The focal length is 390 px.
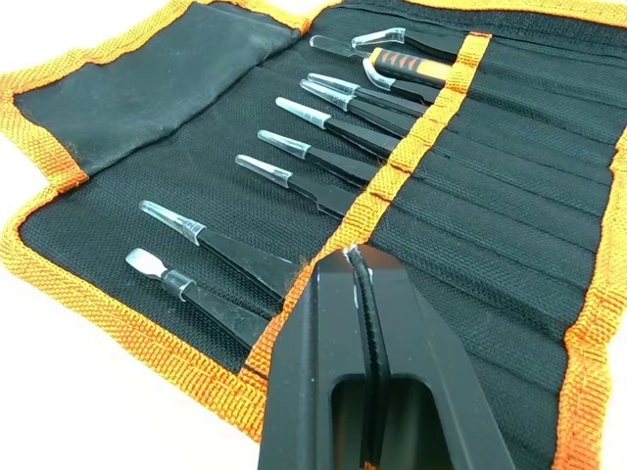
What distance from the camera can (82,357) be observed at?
0.095 m

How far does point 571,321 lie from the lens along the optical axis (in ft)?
0.309

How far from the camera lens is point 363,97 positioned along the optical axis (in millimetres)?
152

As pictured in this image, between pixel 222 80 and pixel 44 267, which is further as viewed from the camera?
pixel 222 80

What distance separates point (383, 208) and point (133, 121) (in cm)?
9.9

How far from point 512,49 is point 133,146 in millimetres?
160

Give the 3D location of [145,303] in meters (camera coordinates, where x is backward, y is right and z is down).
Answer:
(-0.101, -0.045, 0.019)

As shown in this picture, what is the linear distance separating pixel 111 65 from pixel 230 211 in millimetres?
103

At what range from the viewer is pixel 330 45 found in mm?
179

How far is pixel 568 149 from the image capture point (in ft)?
0.437

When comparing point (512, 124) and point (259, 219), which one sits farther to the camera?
point (512, 124)

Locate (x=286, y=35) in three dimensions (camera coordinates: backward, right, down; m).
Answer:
(-0.180, -0.013, -0.094)

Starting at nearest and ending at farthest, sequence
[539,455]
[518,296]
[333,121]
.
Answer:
[539,455], [518,296], [333,121]

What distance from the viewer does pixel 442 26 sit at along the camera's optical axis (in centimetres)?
17.6

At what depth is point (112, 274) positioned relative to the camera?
106mm

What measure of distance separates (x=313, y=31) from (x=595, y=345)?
0.567 ft

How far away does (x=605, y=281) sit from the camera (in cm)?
9.7

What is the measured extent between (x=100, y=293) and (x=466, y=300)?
97 mm

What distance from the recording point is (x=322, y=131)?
0.143m

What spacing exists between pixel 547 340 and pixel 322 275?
5.8 cm

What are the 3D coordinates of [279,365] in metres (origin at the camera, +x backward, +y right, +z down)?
(-0.061, -0.005, 0.021)

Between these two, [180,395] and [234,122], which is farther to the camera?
[234,122]

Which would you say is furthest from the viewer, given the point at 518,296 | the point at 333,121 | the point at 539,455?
the point at 333,121
